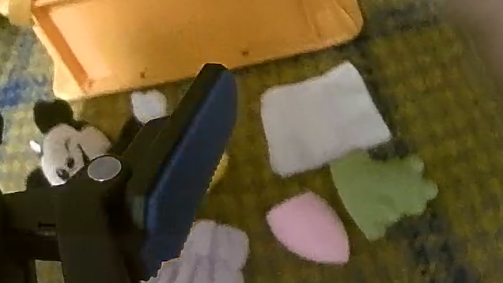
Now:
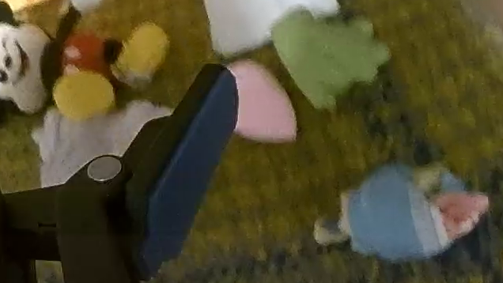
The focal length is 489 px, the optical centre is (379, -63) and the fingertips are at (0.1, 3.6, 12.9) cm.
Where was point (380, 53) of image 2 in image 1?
[428, 190]
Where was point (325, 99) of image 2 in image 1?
[376, 229]
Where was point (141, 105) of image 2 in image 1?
[204, 224]
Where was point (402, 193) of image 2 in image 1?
out of view
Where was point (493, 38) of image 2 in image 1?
out of view
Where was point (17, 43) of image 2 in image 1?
[80, 146]
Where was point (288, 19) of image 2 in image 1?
[345, 155]
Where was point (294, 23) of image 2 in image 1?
[351, 160]
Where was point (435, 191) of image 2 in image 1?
out of view
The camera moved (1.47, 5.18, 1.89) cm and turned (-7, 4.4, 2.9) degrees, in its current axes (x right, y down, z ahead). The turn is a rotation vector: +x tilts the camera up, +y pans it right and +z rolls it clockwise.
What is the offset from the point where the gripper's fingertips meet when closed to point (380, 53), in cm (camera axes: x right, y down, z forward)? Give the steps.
Same point in image 1: (428, 190)
Lens distortion: too large to triangulate
Depth ≈ 24.9 cm
Right of the camera = (x - centre x) × depth / focal length = (380 - 379) × 24.9 / 489 = 0.1 cm
Down from the camera = (y - centre y) × depth / focal length = (53 - (-63)) × 24.9 / 489 = 5.9 cm
From the fingertips = (right, down, depth) - fingertips = (0.1, 5.9, 24.9) - (0.1, 3.6, 12.9) = (0.0, 2.3, 12.0) cm
Between the fingers? no
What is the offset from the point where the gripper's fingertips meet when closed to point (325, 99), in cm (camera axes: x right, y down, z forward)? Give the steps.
Same point in image 1: (376, 229)
Lens distortion: too large to triangulate
Depth ≈ 22.5 cm
Right of the camera ≈ -2.6 cm
Down from the camera ≈ 7.8 cm
From the fingertips = (right, down, depth) - fingertips = (-2.6, 7.8, 22.5) - (0.1, 3.6, 12.9) = (-2.7, 4.2, 9.6) cm
Between the fingers? no
